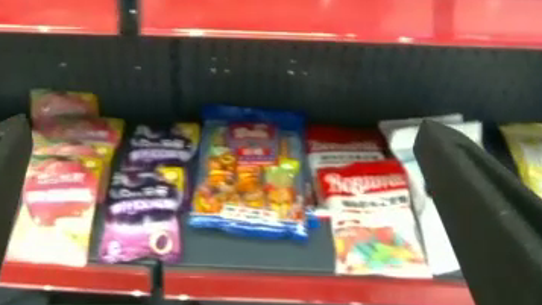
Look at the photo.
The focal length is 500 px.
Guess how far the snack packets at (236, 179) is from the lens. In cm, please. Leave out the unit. 71.6
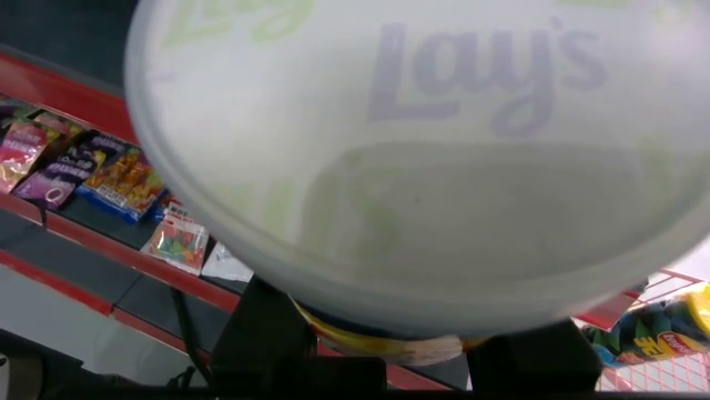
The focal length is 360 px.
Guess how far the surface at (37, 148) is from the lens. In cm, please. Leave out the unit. 78.6
